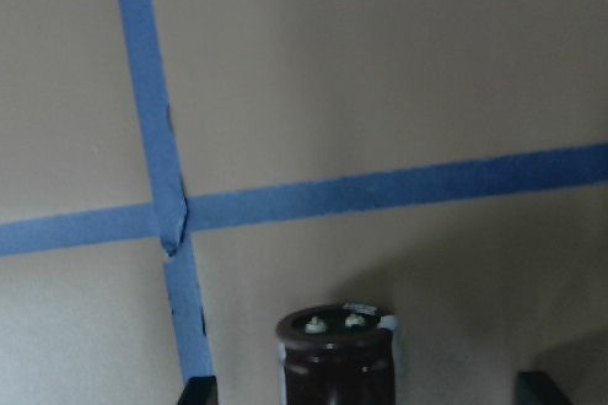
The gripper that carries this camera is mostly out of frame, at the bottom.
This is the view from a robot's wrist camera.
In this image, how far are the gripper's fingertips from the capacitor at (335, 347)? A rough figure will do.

approx. 4 centimeters

